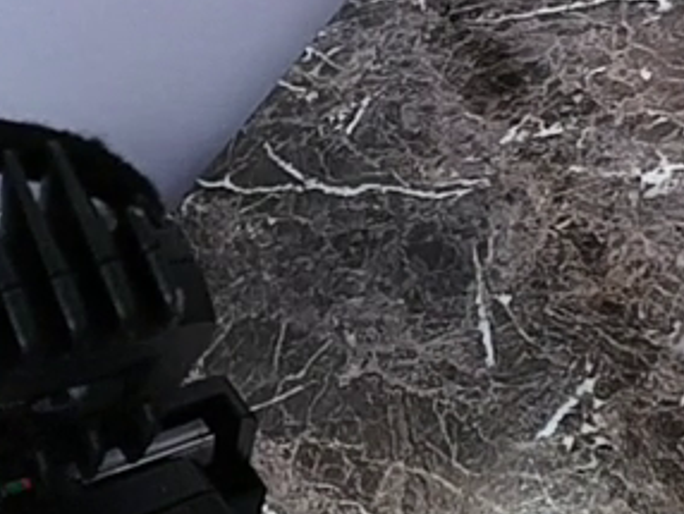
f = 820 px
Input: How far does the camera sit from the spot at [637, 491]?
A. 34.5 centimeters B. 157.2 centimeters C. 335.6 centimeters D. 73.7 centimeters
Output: A
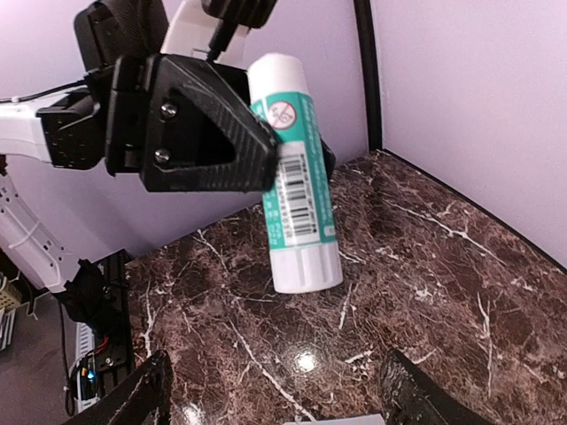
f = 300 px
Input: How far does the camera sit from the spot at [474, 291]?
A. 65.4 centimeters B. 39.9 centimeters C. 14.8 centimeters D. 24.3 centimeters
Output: B
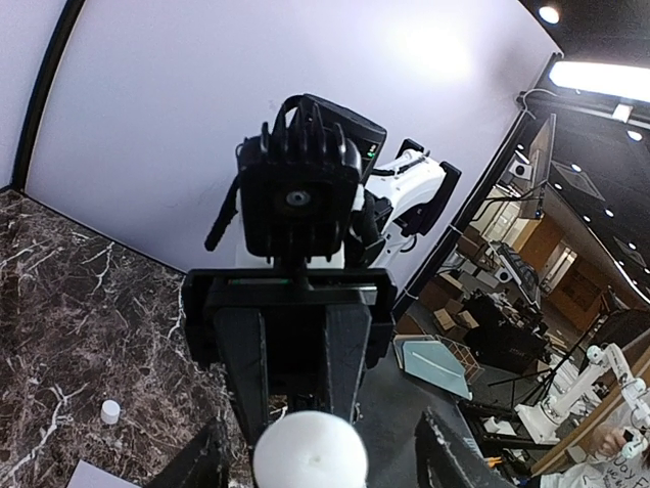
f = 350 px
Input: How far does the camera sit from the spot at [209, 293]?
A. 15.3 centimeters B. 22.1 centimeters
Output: A
